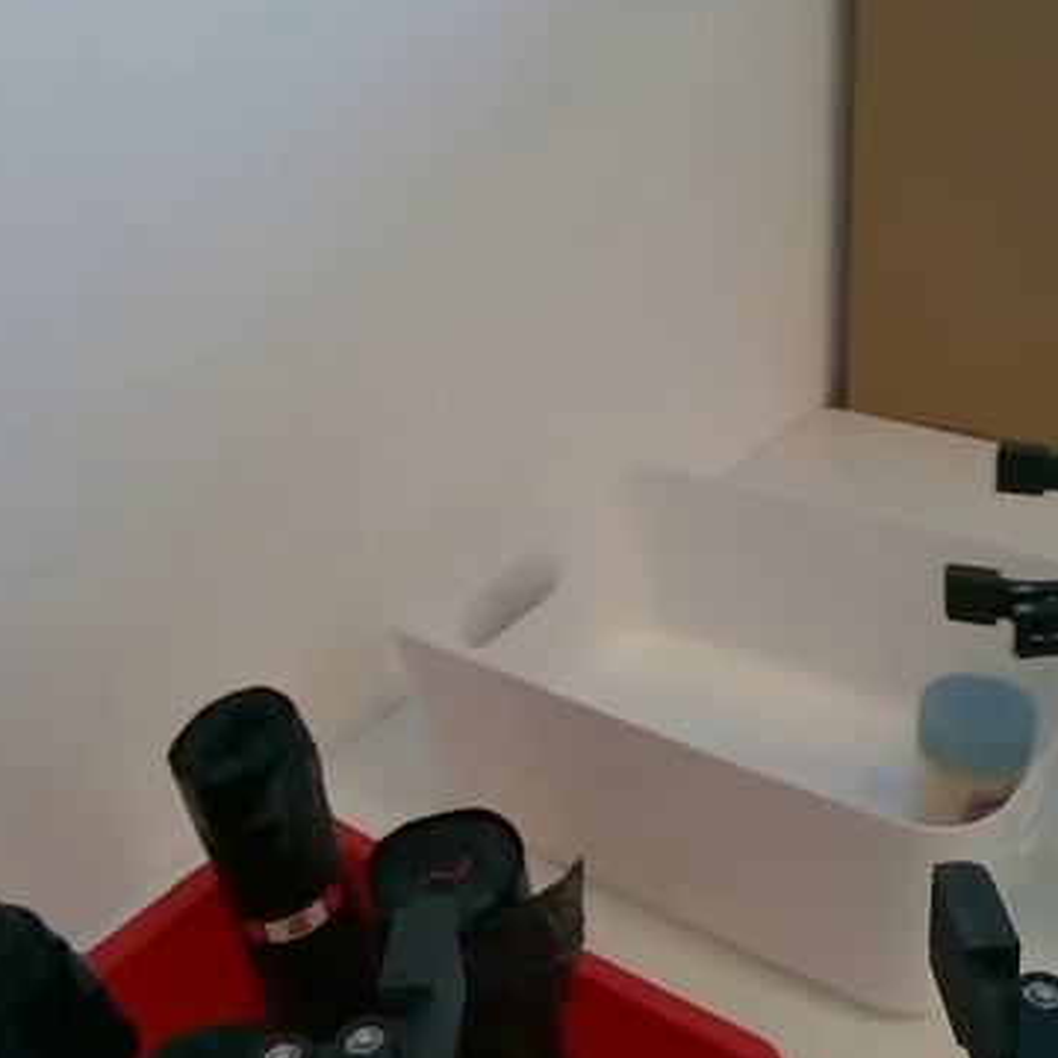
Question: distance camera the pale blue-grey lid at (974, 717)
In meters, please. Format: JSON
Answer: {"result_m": 0.484}

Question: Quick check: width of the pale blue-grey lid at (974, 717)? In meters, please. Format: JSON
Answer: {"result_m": 0.046}

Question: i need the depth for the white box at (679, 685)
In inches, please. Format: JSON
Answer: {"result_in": 25.6}

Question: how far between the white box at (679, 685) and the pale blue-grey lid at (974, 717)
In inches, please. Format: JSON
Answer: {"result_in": 8.0}

